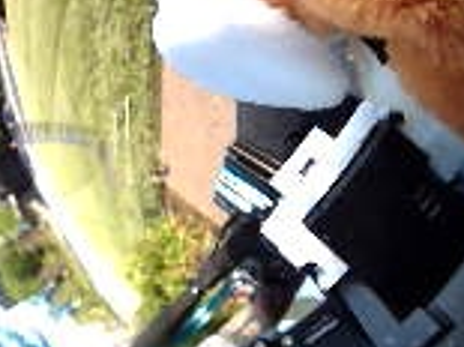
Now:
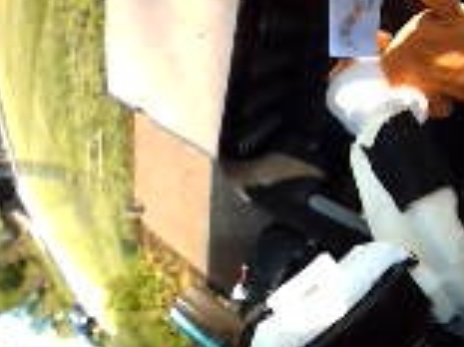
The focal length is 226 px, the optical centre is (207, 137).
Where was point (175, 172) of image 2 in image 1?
[201, 125]
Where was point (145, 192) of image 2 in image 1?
[170, 153]
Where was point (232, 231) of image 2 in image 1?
hidden
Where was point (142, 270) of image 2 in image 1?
[165, 231]
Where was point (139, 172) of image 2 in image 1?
[165, 131]
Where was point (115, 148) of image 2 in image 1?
[141, 111]
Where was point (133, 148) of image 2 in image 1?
[160, 107]
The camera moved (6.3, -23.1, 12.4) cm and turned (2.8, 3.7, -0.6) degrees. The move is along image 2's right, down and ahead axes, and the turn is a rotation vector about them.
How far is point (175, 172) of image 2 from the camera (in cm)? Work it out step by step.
Same point in image 1: (201, 125)
Lens distortion: small
With the camera's turn undone = (201, 125) rotated by (-2.8, -3.7, 0.6) degrees = (186, 136)
Parallax in y = 136 − 172 = -36 px
Pixels from centre = 136 − 137 = -1 px
Depth = (focal length × move down − pixels from centre × move ahead) ÷ parallax = (226 × (-23.1) − (-1) × 12.4) ÷ (-36) = (-5220.6 − (-12.4)) ÷ (-36) = -5208.2 ÷ (-36) = 144.7 cm
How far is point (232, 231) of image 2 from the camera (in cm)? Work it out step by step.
Same point in image 1: hidden, so can't triangulate
Depth ≈ 130.6 cm
